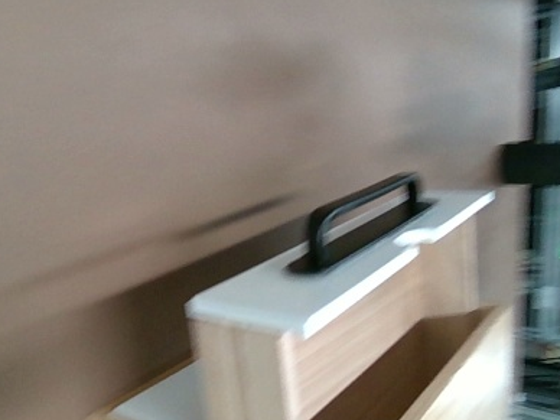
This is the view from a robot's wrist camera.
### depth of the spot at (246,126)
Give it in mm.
~528 mm.

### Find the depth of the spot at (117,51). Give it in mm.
~402 mm.

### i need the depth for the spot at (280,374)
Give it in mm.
~298 mm.

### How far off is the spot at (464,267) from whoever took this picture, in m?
~0.578 m.

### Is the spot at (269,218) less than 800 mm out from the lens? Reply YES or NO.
YES.

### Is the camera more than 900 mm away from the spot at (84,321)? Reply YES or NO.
NO.

